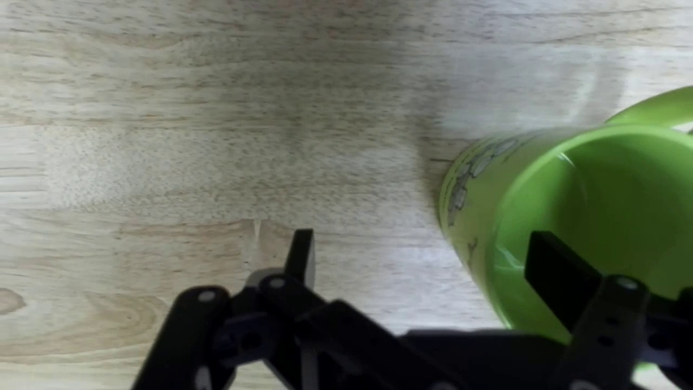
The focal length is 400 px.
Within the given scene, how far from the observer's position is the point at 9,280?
0.248 m

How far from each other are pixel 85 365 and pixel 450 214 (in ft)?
0.814

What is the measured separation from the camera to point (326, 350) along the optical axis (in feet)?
0.288

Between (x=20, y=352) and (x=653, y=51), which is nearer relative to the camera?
(x=653, y=51)

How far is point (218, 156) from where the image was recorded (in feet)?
0.747

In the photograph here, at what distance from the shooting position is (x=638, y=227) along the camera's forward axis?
17.9cm

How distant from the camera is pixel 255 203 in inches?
9.10

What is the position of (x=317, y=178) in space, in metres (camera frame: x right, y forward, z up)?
(-0.018, 0.227, 0.011)

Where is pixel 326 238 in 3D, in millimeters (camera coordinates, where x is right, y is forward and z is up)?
(-13, 232, -24)

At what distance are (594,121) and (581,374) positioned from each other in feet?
0.597

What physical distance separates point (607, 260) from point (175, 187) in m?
0.234

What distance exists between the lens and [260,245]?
0.235 m

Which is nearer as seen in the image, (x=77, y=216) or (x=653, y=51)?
(x=653, y=51)

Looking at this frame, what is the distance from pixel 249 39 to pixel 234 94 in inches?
1.22

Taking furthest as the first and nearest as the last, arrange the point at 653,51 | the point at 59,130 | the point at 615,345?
the point at 59,130
the point at 653,51
the point at 615,345

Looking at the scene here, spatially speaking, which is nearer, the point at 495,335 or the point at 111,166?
the point at 495,335

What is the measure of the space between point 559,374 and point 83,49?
26.5 centimetres

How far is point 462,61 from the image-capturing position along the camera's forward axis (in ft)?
0.697

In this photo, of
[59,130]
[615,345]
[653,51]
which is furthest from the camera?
[59,130]

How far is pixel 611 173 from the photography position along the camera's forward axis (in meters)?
0.189

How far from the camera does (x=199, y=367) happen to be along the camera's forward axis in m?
0.084

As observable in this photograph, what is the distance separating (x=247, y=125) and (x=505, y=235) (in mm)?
159

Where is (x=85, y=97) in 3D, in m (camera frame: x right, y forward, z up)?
(-0.150, 0.226, 0.057)
